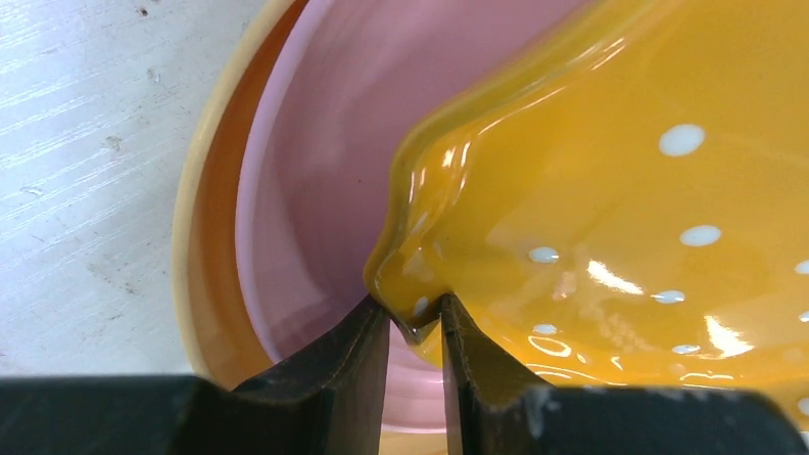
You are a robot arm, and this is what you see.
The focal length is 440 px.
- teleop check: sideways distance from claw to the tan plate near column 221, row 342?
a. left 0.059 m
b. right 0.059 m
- a.
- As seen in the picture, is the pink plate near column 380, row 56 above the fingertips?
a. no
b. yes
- b.
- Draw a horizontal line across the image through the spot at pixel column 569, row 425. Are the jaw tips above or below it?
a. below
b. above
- b.
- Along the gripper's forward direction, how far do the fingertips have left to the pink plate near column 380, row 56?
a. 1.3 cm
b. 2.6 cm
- b.
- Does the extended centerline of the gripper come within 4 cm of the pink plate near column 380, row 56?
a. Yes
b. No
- b.
